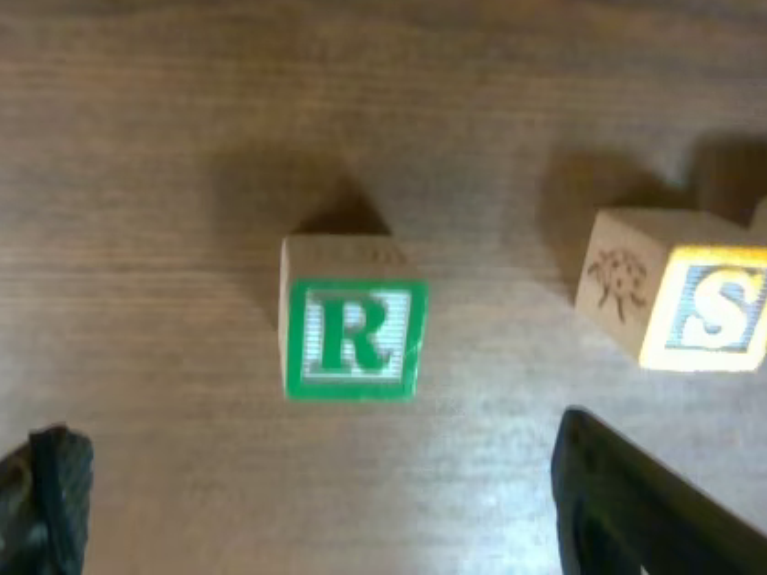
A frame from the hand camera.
What move in the gripper's own frame would carry the fingertips to the wooden cube at (x=685, y=281)? I need it in millimetres. Roughly is fine.
=> 87 millimeters right, 7 millimeters up, 45 millimeters forward
